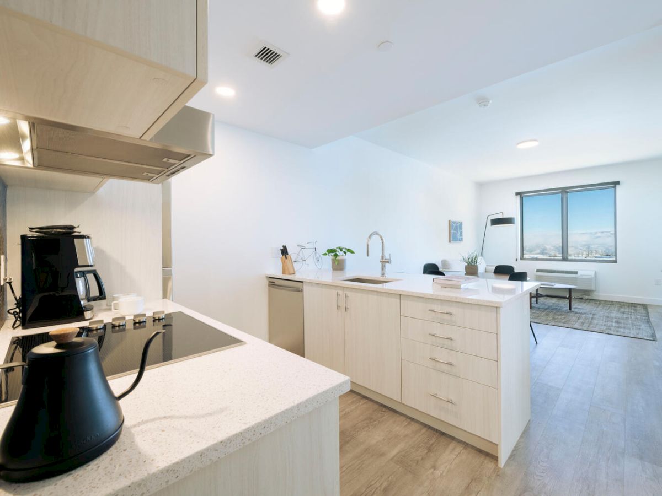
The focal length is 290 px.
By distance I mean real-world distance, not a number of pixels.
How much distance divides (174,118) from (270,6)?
100cm

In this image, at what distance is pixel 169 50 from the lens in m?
0.51

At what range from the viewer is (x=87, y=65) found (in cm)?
50

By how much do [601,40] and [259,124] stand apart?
98.4 inches

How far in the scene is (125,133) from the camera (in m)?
0.79

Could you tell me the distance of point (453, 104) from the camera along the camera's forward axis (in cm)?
311

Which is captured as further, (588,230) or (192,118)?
(588,230)

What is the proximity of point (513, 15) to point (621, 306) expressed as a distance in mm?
6325

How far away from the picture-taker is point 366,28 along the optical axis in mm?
1594

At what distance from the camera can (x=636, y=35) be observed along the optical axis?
2.12m

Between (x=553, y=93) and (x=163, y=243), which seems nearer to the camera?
(x=163, y=243)

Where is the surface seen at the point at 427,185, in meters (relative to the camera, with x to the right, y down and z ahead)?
(1.82, -1.18, 5.54)

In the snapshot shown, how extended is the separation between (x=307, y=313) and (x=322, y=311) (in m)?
0.21

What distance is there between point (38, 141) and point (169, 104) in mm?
545

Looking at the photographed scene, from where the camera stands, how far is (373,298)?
2139 millimetres

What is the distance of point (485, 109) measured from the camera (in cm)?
325

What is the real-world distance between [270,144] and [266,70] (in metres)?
1.19

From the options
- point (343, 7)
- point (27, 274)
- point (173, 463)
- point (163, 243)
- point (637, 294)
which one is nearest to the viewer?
point (173, 463)

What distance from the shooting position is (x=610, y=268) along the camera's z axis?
19.5ft

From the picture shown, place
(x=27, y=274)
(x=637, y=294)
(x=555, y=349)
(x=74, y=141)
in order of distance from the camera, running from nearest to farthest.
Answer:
(x=74, y=141) < (x=27, y=274) < (x=555, y=349) < (x=637, y=294)

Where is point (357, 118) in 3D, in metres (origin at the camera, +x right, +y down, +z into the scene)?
(0.24, -1.19, 2.69)

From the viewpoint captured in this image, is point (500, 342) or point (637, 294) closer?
point (500, 342)

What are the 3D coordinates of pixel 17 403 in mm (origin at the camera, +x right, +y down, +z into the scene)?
(-455, 226, 427)
